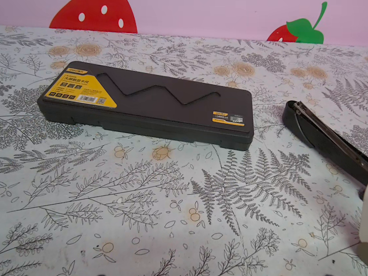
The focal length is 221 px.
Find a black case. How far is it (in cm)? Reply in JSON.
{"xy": [149, 104], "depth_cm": 26.6}
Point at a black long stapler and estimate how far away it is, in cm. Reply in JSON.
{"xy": [333, 151], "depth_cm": 27.1}
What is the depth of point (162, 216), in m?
0.211
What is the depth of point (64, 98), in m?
0.249
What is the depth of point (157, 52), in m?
0.387
